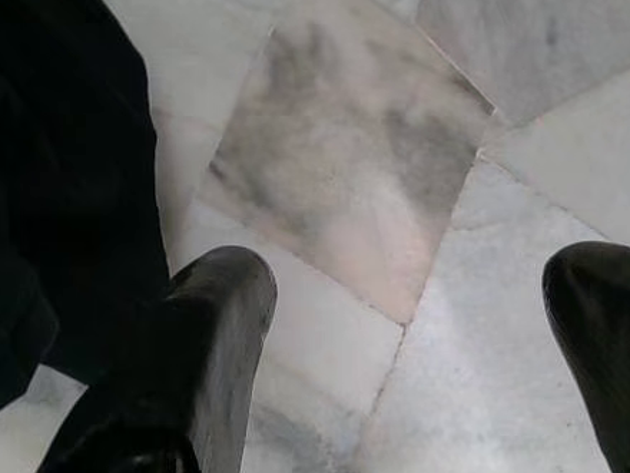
How far off is the marble floor at pixel x=345, y=159 from whoever took this picture? Use centimetres. Just the number.
70.2
depth check: the surface at x=344, y=125 vs the surface at x=572, y=472, which is farther
surface at x=344, y=125
Camera distance of the surface at x=557, y=29? Use centimetres. Just the number.
70.9
Estimate depth: the surface at x=325, y=413. Use centimetres. Just the number.
64.1
Need depth of the surface at x=344, y=177 from the camera. Use centimetres. Just the number.
69.8
depth from camera for the surface at x=287, y=79
Use centimetres. Just the number.
73.6
